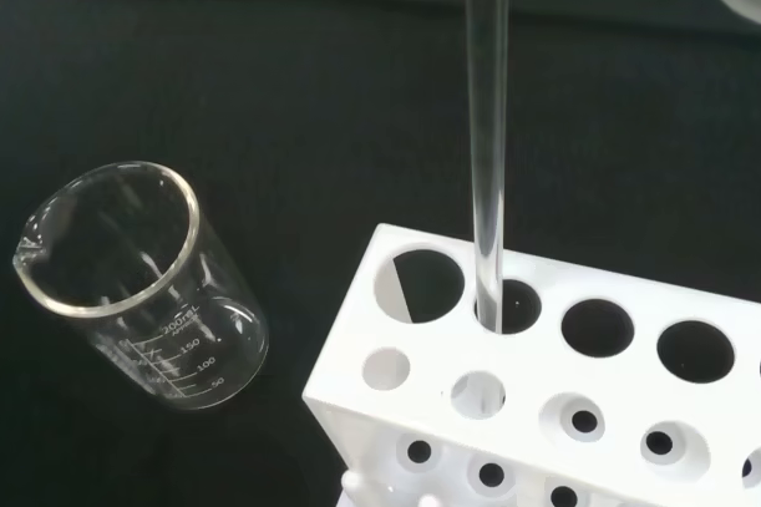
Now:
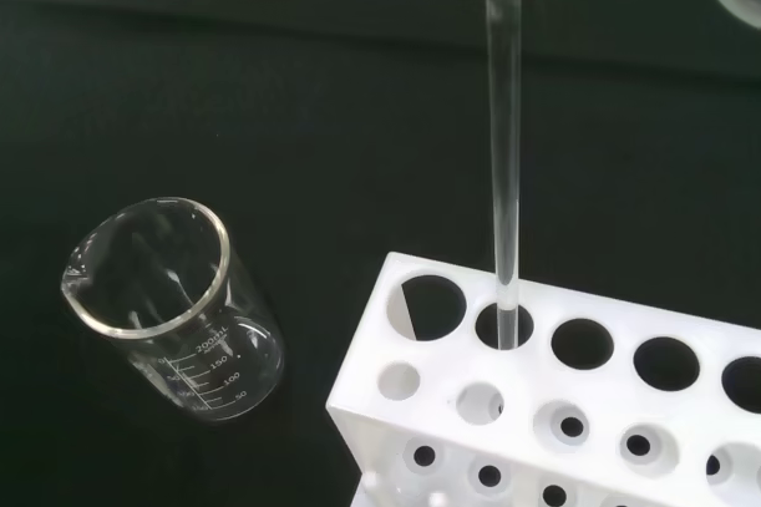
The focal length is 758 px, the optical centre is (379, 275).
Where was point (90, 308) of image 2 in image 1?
[45, 284]
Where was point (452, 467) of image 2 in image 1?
[450, 465]
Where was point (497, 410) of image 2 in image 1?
[500, 402]
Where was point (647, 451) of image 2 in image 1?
[669, 449]
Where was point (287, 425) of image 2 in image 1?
[269, 416]
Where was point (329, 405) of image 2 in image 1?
[305, 395]
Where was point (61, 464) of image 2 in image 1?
[24, 455]
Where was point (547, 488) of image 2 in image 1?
[556, 490]
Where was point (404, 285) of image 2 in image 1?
[396, 261]
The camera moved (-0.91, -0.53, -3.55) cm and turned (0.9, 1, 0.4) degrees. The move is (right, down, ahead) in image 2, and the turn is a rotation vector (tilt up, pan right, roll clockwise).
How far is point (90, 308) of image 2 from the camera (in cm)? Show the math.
In image 1: (45, 284)
Lens distortion: small
With the camera's turn undone = (45, 284) rotated by (-0.9, -1, -0.4) degrees = (29, 298)
Disparity in x = 29 - 90 = -61 px
Pixels from centre = 29 - 379 = -350 px
Depth = (focal length · move right - pixels from centre · move ahead) / disparity = (758 · (-0.91) - (-350) · (-3.55)) / (-61) = (-689.78 - 1242.5) / (-61) = -1932.28 / (-61) = 31.7 cm
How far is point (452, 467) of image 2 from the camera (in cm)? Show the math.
In image 1: (450, 465)
Lens distortion: small
With the camera's turn undone = (450, 465) rotated by (-0.9, -1, -0.4) degrees = (438, 477)
Disparity in x = 438 - 452 = -14 px
Pixels from centre = 438 - 379 = 59 px
Depth = (focal length · move right - pixels from centre · move ahead) / disparity = (758 · (-0.91) - 59 · (-3.55)) / (-14) = (-689.78 - (-209.45)) / (-14) = -480.33 / (-14) = 34.3 cm
